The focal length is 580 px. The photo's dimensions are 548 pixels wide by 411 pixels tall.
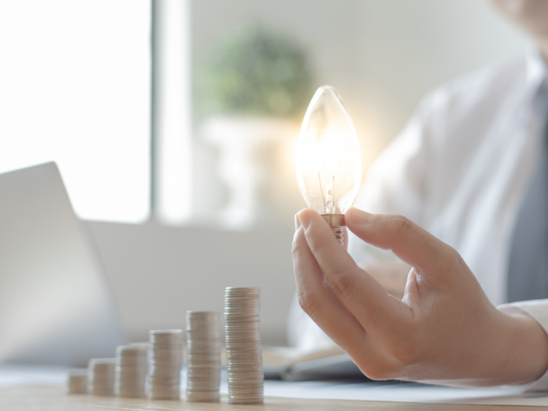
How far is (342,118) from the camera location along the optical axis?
0.46 metres

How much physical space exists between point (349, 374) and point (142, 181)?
2.21 m

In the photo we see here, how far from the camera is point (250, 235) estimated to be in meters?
2.76

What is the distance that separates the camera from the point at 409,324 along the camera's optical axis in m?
0.39

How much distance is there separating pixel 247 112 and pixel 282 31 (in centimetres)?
64

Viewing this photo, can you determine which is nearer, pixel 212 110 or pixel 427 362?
pixel 427 362

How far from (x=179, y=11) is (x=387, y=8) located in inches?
49.5

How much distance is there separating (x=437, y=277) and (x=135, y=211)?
95.0 inches

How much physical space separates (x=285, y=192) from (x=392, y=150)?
1.45 meters

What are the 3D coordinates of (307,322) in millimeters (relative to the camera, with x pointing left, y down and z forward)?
(-68, 234, 1163)

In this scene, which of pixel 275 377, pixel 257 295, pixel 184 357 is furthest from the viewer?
pixel 184 357

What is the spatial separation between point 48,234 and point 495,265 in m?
0.86

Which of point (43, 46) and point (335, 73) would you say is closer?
point (43, 46)

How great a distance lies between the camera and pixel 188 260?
8.19 ft

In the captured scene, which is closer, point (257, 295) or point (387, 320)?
point (387, 320)

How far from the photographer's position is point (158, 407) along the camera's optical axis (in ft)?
1.58

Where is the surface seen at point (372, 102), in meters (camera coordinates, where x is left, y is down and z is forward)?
(-0.56, -0.59, 3.29)

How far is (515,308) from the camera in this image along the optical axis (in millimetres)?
535

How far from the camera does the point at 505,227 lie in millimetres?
1196

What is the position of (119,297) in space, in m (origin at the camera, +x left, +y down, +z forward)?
(0.60, 0.35, 2.28)

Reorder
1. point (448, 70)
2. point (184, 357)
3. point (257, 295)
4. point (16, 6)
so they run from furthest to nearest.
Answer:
point (448, 70), point (16, 6), point (184, 357), point (257, 295)

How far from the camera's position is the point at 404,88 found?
319cm

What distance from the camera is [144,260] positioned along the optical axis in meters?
2.36
